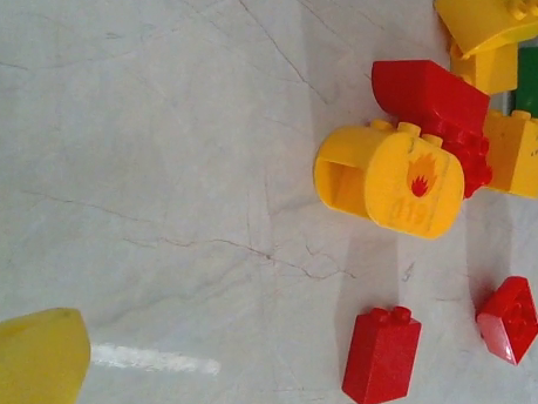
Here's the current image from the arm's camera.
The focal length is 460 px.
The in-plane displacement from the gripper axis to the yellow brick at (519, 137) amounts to 10 cm to the right and 2 cm down.
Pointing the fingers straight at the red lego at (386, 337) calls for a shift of 3 cm to the right and 10 cm down.
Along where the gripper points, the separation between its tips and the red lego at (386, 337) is 9 cm.
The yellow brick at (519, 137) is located 18 cm from the end effector's fingertips.
